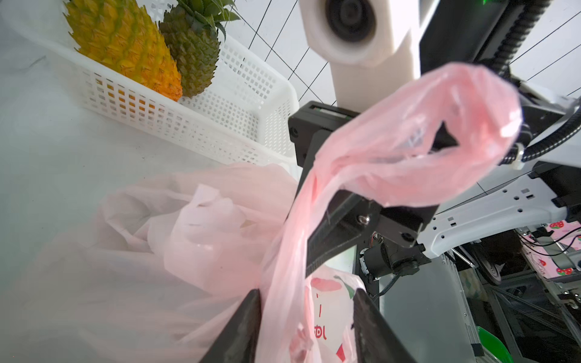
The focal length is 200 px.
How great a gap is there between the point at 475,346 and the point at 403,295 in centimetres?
30.8

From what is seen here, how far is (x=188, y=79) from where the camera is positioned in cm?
35.6

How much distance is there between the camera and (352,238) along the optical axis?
0.406 ft

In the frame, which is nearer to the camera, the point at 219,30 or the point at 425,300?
the point at 219,30

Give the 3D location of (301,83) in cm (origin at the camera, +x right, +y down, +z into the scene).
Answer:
(0.9, -26.7, 59.4)

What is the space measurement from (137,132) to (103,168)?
2.90 inches

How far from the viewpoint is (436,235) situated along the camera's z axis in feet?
1.184

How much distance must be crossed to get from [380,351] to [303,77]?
61.6 cm

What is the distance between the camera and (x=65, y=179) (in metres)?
0.230

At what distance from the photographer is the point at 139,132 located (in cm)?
30.9

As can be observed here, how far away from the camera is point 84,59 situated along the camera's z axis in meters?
0.209

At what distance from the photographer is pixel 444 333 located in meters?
0.548

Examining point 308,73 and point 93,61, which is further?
point 308,73

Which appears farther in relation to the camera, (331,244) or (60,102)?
(60,102)

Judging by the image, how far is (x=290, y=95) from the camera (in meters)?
0.468

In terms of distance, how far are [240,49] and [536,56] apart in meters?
0.610

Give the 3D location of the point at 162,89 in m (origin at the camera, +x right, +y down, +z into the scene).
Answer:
(-0.189, -0.121, 0.284)

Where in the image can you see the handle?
[408, 141]
